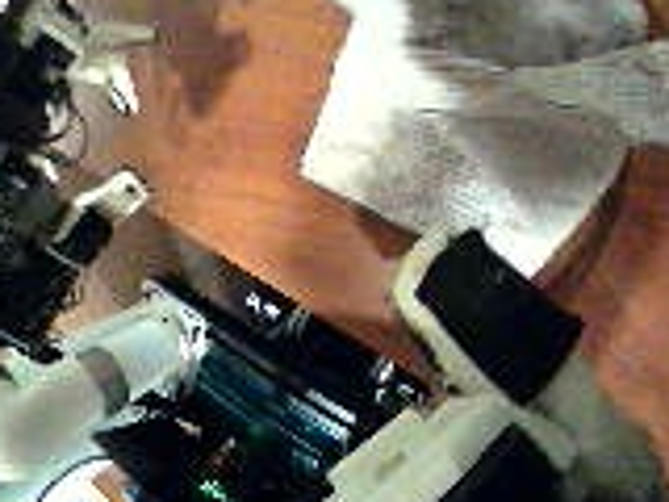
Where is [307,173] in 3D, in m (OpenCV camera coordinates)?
(-0.022, -0.067, 0.273)

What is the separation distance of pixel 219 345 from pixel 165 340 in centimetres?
8.0

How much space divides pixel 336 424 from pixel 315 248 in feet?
0.805

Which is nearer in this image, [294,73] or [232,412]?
[294,73]

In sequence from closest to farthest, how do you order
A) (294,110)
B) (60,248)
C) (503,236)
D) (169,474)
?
(60,248) < (503,236) < (294,110) < (169,474)

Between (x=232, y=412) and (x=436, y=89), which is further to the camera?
(x=232, y=412)

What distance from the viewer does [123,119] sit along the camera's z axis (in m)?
0.325

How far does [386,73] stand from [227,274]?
1.080 m

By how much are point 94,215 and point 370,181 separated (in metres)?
0.205

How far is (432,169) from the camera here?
0.243 m

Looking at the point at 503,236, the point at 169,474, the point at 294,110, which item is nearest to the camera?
the point at 503,236

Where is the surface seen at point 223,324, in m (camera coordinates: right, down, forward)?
(-0.149, 0.104, 0.414)

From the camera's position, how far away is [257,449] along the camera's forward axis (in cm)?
43.5

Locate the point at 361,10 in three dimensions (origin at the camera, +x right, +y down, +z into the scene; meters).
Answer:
(0.025, -0.139, 0.162)

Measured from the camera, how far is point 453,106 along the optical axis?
226 millimetres

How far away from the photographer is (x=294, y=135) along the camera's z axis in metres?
0.275

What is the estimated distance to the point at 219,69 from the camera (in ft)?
0.914

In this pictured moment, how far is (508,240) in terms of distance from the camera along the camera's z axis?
0.221 m

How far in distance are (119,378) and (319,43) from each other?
42.7 centimetres

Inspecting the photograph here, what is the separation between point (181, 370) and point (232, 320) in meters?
0.119

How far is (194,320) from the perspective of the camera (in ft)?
1.341

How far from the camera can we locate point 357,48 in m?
0.233

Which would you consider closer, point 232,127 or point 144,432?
point 232,127
